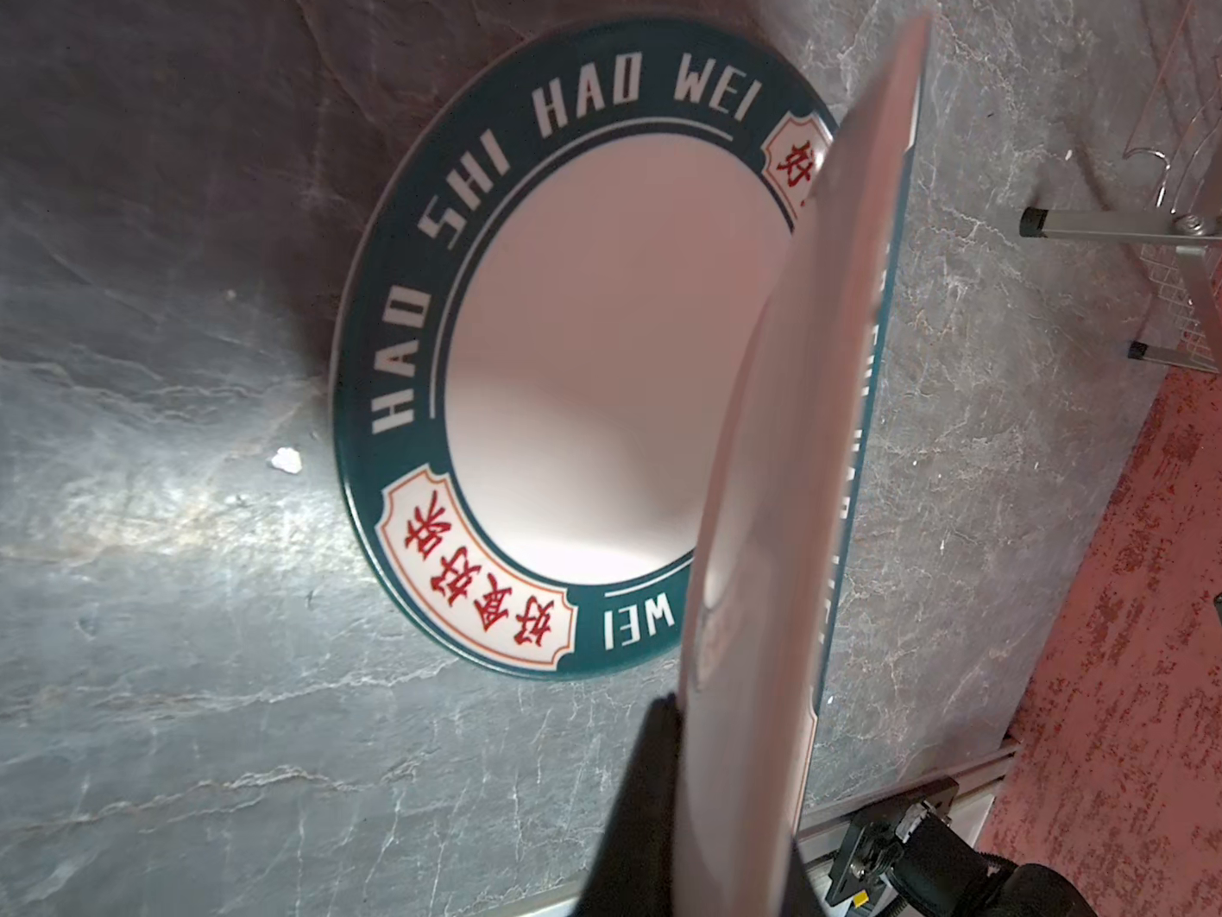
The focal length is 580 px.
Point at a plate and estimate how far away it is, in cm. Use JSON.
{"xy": [572, 256], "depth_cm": 15.5}
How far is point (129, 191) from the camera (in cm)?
11.1
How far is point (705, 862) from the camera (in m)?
0.061
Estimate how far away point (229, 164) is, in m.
0.119
